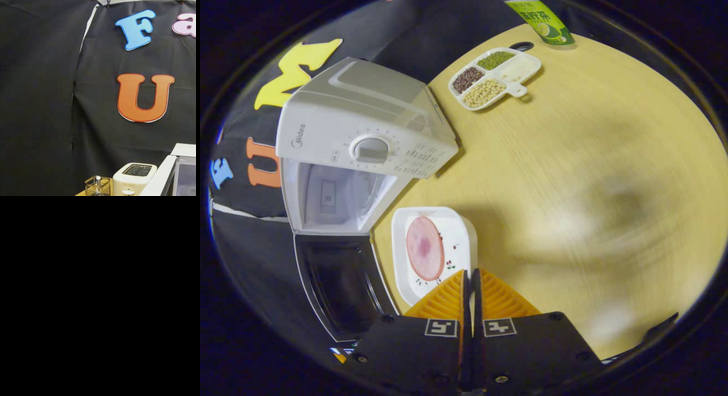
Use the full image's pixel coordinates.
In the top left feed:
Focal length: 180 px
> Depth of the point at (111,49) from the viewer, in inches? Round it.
40
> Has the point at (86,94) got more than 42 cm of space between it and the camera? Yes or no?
yes
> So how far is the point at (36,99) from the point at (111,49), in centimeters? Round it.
52
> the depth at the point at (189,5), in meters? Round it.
0.88
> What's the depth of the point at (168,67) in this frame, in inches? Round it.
34
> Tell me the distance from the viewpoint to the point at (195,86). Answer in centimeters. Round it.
78
